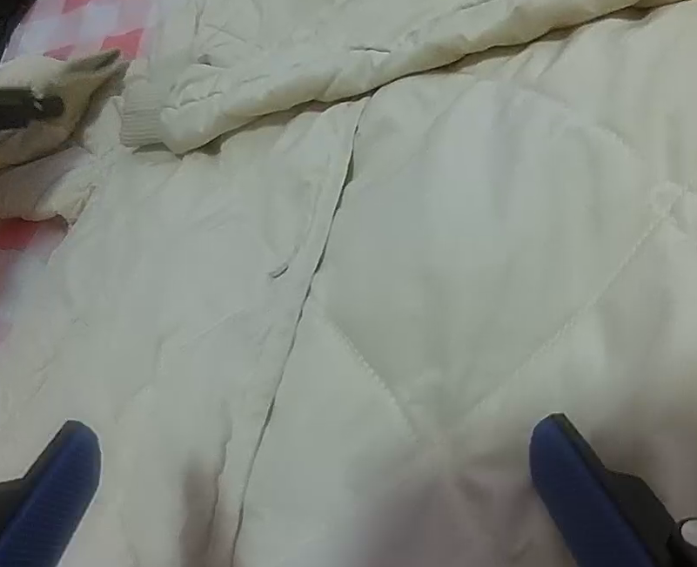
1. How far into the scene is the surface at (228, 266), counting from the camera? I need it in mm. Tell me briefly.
The camera is separated from the surface at (228, 266) by 200mm.
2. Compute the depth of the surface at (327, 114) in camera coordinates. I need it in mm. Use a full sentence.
Seen from the camera, the surface at (327, 114) lies at a depth of 221mm.
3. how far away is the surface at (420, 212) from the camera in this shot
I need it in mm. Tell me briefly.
The surface at (420, 212) lies at roughly 153mm from the camera.
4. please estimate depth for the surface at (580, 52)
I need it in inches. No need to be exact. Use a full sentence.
From where the picture was taken, the surface at (580, 52) is about 6in away.
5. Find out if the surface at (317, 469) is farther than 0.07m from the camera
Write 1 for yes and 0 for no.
1
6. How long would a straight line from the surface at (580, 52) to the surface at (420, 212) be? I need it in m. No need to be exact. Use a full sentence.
In the real scene, the surface at (580, 52) and the surface at (420, 212) are separated by 0.07m, point to point.
